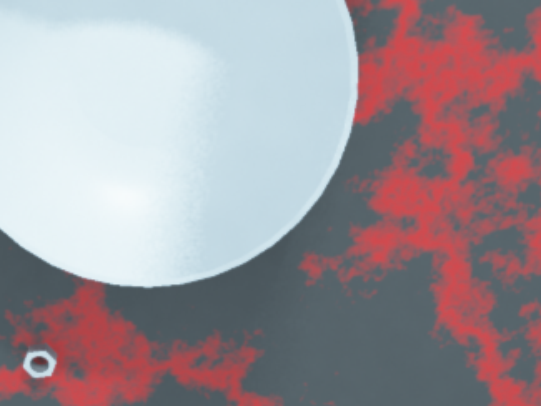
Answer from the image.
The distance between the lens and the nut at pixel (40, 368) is 404 mm.
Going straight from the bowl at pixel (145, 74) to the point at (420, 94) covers 133 mm.
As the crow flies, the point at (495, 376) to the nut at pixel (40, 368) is 258 mm.
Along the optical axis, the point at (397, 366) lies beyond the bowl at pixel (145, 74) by 84 mm.
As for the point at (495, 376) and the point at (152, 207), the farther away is the point at (495, 376).
